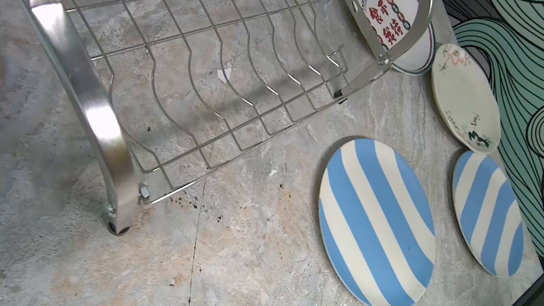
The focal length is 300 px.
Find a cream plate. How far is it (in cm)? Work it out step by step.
Location: (464, 98)
Opposite edges: (444, 44), (484, 154)
Span in pixels = sqrt((484 - 444)^2 + (154 - 44)^2) = 117 px
Actual span: about 19.7 cm
Distance = focal length * actual span / span in pixels = 300 * 19.7 / 117 = 50.5 cm
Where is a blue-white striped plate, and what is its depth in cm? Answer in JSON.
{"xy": [372, 203], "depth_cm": 38.6}
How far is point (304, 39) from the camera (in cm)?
39.6
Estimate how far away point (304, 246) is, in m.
0.325
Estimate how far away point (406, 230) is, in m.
0.405
